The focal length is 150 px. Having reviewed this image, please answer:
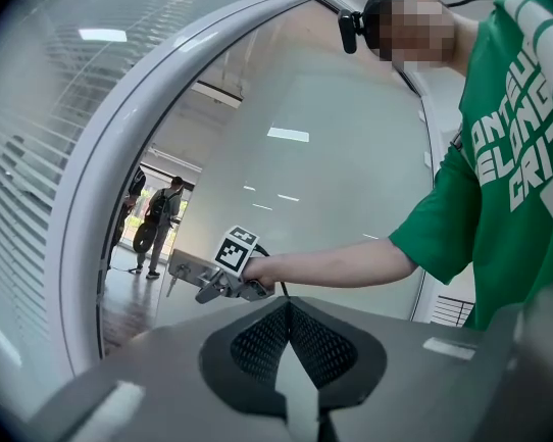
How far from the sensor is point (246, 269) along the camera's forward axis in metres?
0.312

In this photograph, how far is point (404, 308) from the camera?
1.303 feet

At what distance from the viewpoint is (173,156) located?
2650mm

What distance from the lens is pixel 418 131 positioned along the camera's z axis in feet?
1.579

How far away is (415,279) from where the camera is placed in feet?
1.363
